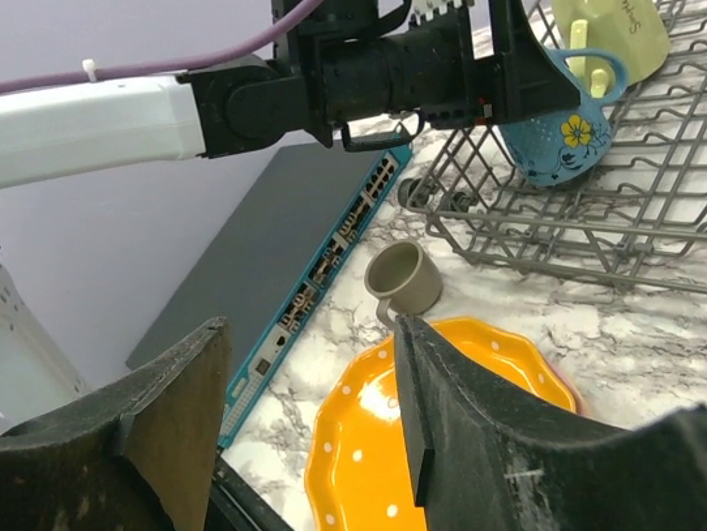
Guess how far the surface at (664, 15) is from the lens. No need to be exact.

~55 centimeters.

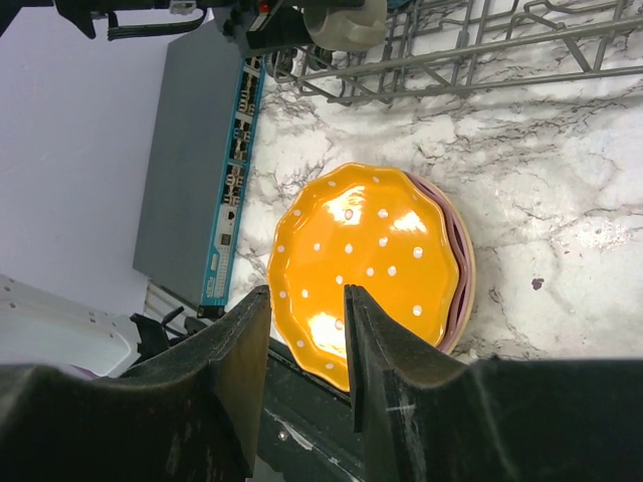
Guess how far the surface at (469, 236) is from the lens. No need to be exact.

~33 centimeters.

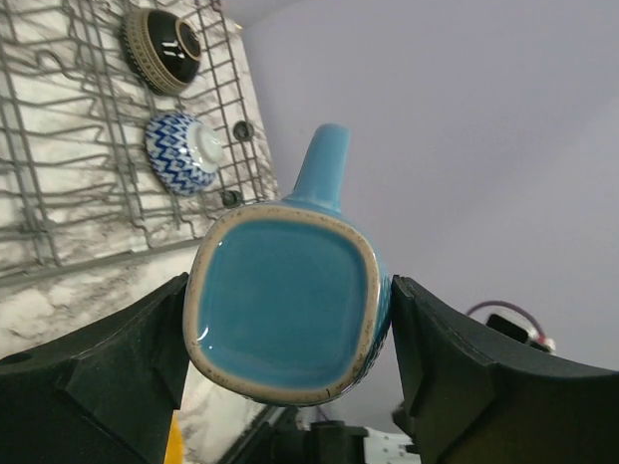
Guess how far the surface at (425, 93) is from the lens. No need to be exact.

~76 centimeters.

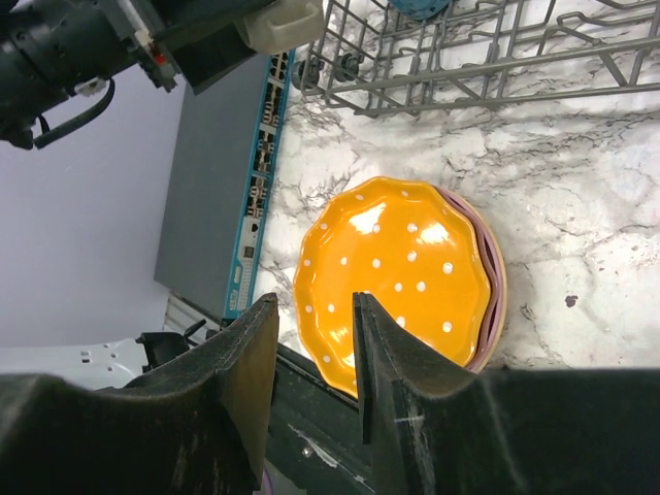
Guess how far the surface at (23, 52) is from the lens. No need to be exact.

~25 centimeters.

